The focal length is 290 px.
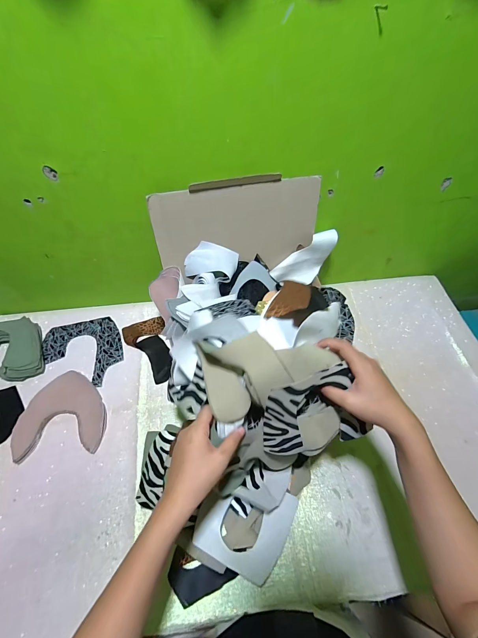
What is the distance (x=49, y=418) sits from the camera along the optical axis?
1.857 feet

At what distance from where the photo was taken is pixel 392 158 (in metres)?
0.520

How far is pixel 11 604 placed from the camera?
422 millimetres

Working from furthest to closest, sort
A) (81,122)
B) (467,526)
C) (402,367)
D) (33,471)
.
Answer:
(402,367)
(33,471)
(81,122)
(467,526)

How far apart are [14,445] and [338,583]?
0.600 metres

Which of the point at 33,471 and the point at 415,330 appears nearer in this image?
the point at 33,471

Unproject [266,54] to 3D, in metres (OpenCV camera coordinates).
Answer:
(0.035, -0.340, 0.371)

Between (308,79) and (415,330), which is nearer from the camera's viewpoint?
(308,79)

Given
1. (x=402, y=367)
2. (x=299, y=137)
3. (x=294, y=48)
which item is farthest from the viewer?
(x=402, y=367)

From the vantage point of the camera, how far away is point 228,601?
0.426 m

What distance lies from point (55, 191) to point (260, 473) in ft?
1.936

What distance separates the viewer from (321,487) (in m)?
0.511

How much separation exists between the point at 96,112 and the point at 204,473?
0.498m

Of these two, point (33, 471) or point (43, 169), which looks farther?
point (33, 471)

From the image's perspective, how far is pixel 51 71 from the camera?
0.364 m

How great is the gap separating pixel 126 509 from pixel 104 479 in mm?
65

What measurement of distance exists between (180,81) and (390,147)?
0.361m

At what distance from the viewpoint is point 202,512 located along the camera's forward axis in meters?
0.456

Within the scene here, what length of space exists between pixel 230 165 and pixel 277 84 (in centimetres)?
12.5

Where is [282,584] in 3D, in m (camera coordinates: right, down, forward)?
(0.067, 0.402, 0.438)

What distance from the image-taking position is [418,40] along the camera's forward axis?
0.378 meters

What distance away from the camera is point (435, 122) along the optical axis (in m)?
0.486

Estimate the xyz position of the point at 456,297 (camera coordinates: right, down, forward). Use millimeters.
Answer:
(642, -62, 852)
